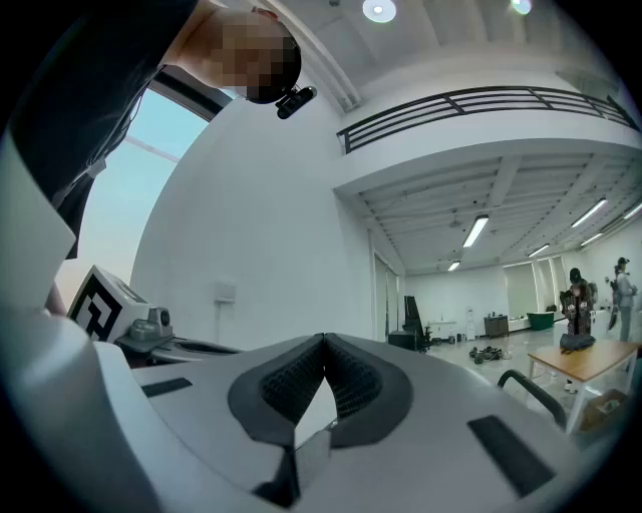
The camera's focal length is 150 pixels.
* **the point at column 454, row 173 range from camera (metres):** 1.307
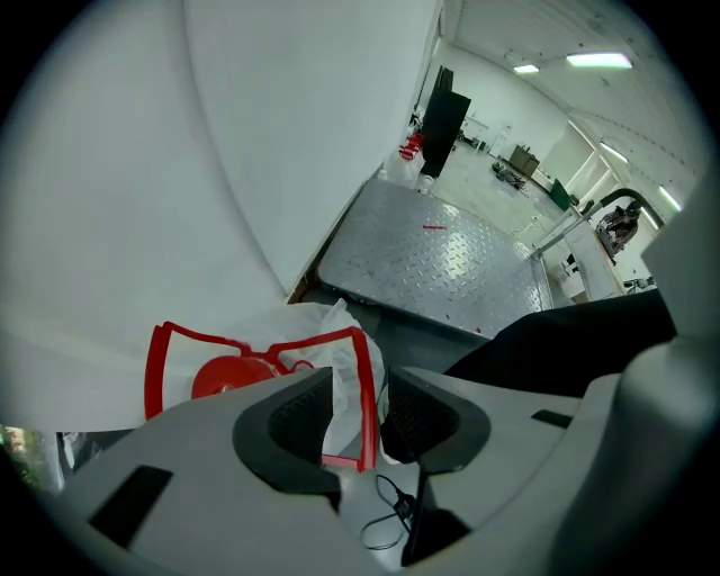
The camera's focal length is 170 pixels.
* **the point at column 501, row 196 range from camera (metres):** 2.123
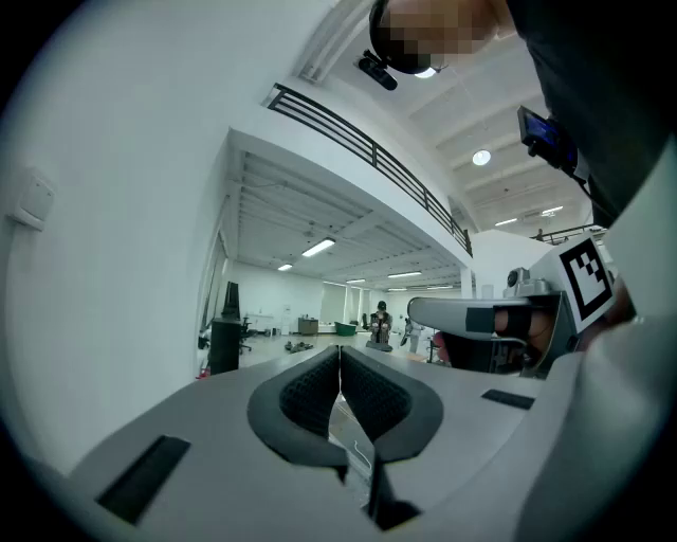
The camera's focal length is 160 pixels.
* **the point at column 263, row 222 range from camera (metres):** 2.871
